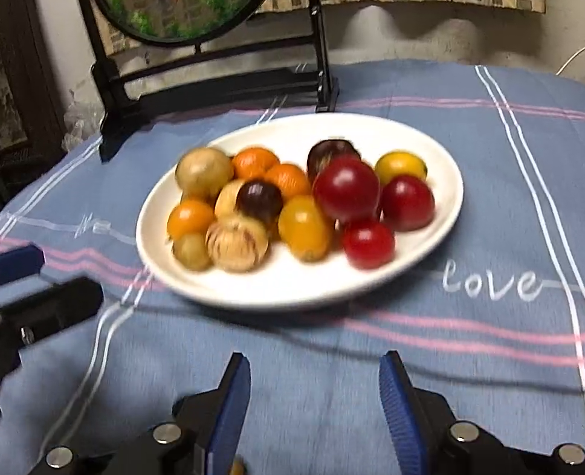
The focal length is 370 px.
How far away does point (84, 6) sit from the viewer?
425 millimetres

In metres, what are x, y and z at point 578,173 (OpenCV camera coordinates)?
(0.258, -0.066, 0.263)

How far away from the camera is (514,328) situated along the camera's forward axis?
7.07 inches

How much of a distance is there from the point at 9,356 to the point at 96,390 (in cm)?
13.4

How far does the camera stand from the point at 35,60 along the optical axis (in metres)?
1.156

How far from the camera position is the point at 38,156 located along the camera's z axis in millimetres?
1342

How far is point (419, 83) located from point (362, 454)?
1.574 feet

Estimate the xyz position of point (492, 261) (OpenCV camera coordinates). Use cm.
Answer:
(13.2, 1.4, 21.9)

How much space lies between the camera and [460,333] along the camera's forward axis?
0.187 metres

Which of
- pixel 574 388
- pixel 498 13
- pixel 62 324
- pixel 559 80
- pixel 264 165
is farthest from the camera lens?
pixel 498 13

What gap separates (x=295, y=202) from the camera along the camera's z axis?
24.7cm

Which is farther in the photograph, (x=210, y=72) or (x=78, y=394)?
(x=210, y=72)

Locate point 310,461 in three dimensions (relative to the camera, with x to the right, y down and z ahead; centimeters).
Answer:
(0.8, 10.6, 15.4)

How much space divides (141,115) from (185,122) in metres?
0.084

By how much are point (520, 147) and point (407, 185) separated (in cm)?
17.0

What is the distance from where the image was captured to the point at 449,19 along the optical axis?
33.41 inches

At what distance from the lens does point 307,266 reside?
0.249 meters

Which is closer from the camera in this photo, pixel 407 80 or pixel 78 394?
pixel 78 394

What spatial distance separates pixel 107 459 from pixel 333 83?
512mm

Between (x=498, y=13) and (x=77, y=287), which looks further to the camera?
(x=498, y=13)

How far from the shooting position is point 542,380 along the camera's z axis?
0.151m

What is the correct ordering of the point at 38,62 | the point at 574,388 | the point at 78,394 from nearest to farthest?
the point at 574,388
the point at 78,394
the point at 38,62

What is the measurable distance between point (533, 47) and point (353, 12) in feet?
1.739
